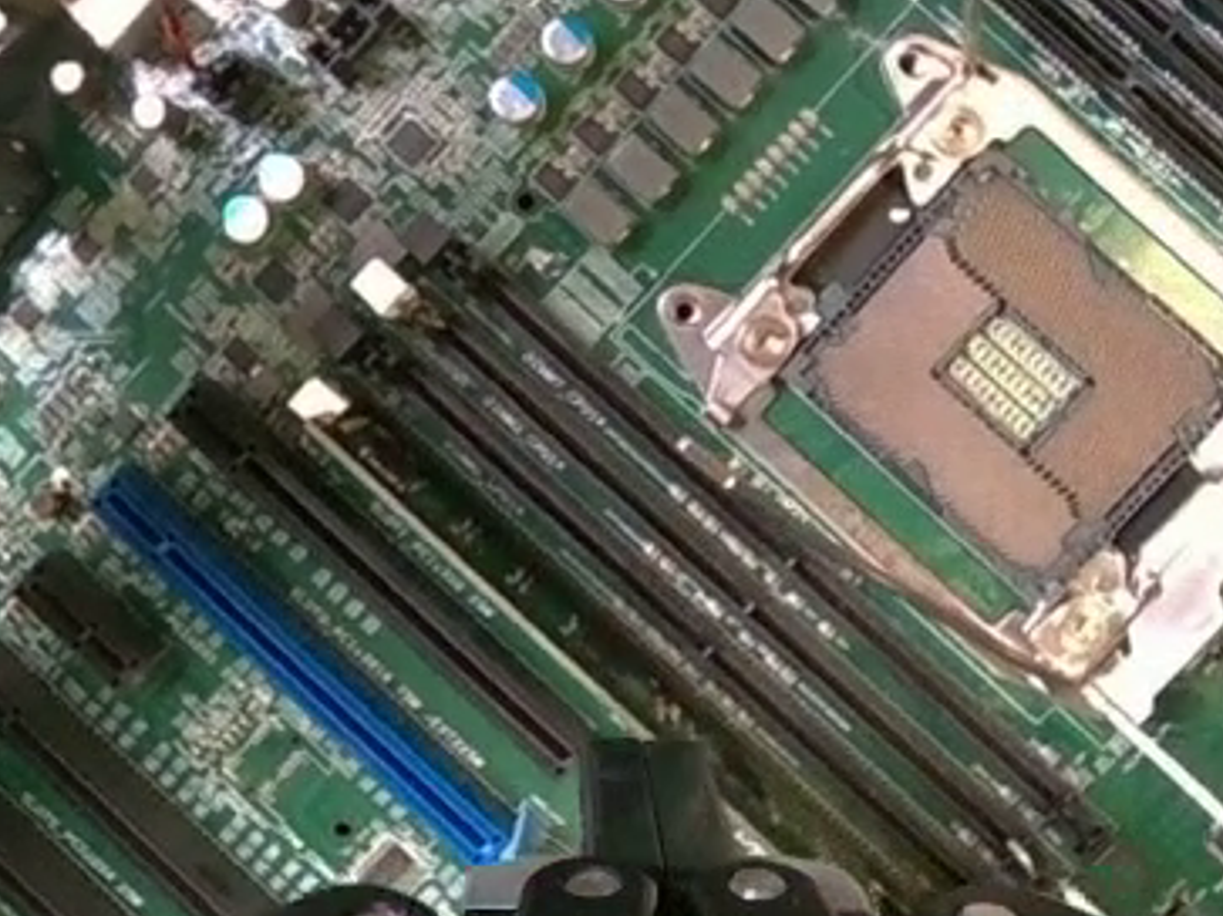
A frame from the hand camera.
Ignore everything else; how wide is the empty processor socket @ (1025, 368)? Answer: Somewhere near 59 mm.
